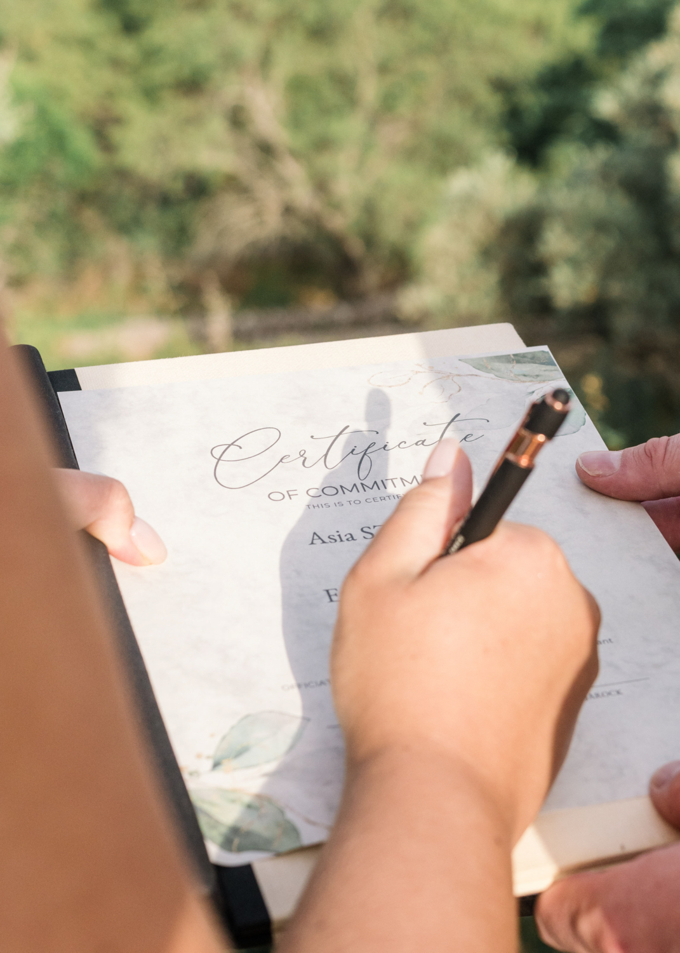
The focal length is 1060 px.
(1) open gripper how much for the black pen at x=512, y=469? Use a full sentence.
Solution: The span of the black pen at x=512, y=469 from edge to edge is 12 millimeters.
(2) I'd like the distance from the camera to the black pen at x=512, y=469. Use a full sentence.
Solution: The distance between the lens and the black pen at x=512, y=469 is 394 millimeters.
